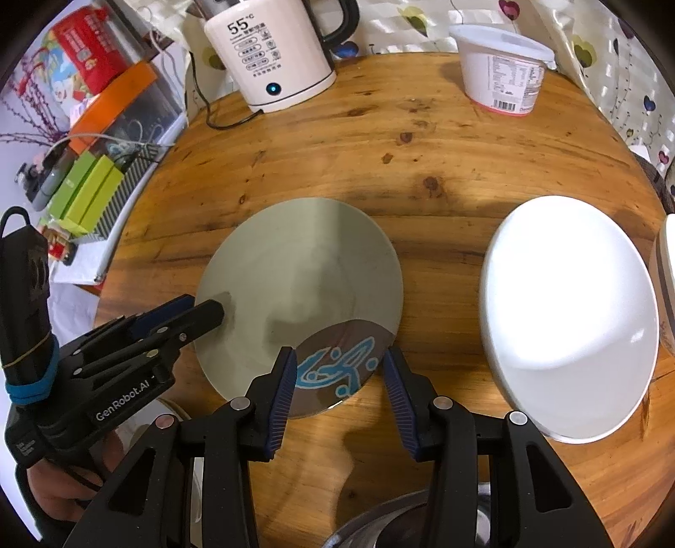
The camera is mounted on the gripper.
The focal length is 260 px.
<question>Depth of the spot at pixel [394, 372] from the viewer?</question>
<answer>It's roughly 9.9 centimeters from the lens.</answer>
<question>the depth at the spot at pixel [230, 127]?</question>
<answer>It's 31.0 centimeters away.</answer>
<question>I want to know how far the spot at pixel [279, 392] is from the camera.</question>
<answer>The camera is 8.7 centimeters from the spot at pixel [279, 392].</answer>
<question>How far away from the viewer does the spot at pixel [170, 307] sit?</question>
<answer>I'd estimate 16.8 centimeters.</answer>
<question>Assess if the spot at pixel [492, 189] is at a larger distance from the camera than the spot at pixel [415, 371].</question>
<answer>yep</answer>
